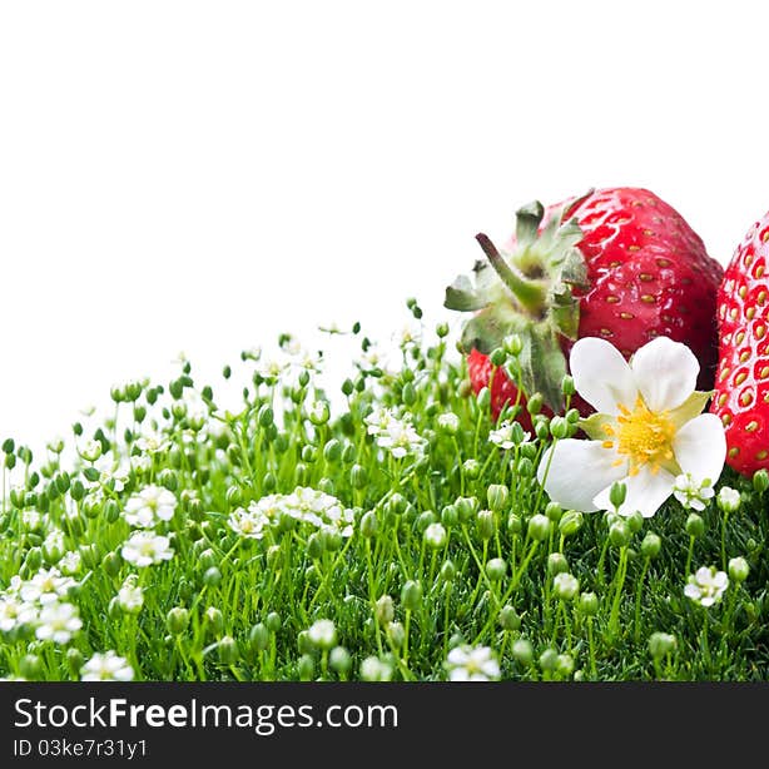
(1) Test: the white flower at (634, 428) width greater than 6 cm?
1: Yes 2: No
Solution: 2
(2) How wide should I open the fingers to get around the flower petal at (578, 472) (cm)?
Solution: 1.0 cm
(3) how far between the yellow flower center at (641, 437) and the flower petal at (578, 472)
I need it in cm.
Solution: 1.0 cm
